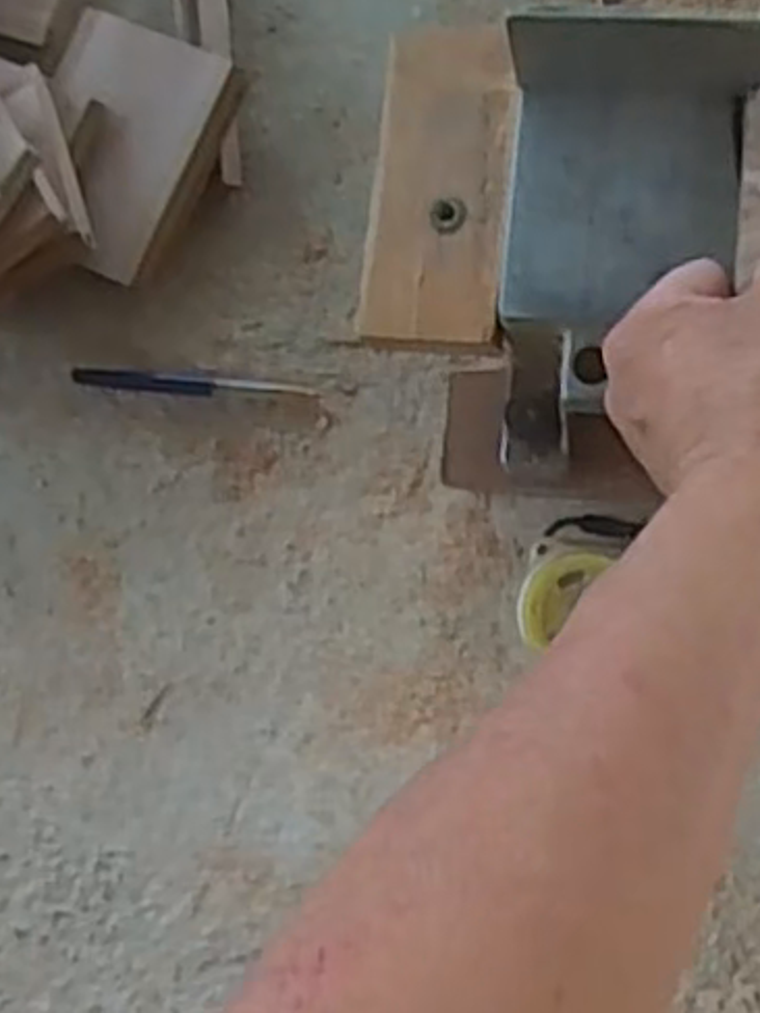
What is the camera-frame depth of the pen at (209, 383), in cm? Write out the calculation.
Opposite edges: (71, 377), (318, 394)
Actual size parallel to the image plane ≈ 12.1 cm
Size in pixels = sqrt((318 - 71)^2 + (394 - 377)^2) = 248 px
Focal length ≈ 1280 px
Depth = focal length * actual size / size in pixels = 1280 * 12.1 / 248 = 62.5 cm
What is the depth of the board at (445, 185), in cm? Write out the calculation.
Opposite edges: (452, 27), (422, 342)
Actual size parallel to the image plane ≈ 13.1 cm
Size in pixels = sqrt((452 - 422)^2 + (342 - 27)^2) = 316 px
Depth = focal length * actual size / size in pixels = 1280 * 13.1 / 316 = 53.1 cm
